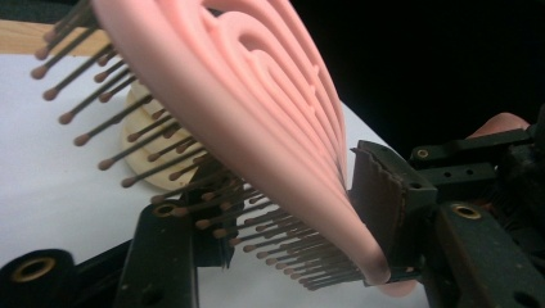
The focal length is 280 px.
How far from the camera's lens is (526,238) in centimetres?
12.0

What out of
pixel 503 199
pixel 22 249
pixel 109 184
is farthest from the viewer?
pixel 109 184

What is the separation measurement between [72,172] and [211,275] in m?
0.133

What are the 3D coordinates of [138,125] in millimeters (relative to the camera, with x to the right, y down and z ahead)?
(-97, -21, 200)

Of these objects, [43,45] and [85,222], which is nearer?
[85,222]

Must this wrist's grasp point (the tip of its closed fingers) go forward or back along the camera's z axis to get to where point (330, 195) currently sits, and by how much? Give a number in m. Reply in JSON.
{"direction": "back", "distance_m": 0.039}

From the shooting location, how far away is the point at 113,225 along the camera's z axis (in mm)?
201

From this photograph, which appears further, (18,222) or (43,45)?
(43,45)

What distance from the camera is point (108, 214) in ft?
0.671

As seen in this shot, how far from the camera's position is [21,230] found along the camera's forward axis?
0.174 m

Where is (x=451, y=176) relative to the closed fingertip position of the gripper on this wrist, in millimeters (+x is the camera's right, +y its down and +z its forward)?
(84, 4, 31)

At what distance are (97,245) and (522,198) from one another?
0.804 ft

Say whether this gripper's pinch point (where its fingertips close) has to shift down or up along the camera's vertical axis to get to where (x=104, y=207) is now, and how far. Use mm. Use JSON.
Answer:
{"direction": "down", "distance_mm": 32}

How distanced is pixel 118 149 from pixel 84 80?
10.0 cm

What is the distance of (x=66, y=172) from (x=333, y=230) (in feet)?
0.724

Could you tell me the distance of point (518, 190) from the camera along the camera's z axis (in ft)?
0.427

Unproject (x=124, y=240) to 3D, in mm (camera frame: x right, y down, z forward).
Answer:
(-106, 62, 198)

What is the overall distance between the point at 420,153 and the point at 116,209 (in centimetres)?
21.4

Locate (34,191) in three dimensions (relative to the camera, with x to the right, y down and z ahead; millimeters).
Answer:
(-166, 26, 192)

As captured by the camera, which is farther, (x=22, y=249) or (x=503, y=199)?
(x=22, y=249)

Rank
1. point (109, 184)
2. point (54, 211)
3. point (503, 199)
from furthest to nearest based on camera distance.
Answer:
point (109, 184) > point (54, 211) > point (503, 199)

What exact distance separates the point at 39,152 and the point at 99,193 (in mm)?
57

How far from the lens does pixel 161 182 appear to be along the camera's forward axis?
22.5cm

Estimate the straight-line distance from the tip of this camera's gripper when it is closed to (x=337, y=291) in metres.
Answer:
0.183

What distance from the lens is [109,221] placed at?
0.202 m

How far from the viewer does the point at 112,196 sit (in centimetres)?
21.5

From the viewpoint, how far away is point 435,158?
0.153m
